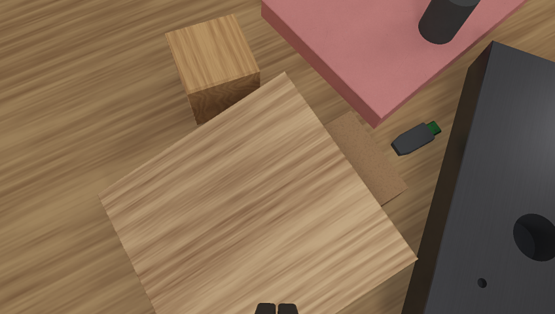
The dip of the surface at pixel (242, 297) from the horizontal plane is 13°.
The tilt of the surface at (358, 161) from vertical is 90°.
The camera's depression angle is 70°.
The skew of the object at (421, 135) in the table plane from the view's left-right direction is 29°.
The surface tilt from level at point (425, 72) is 0°.
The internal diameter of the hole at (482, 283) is 4 mm.
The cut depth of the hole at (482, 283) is 4 mm.
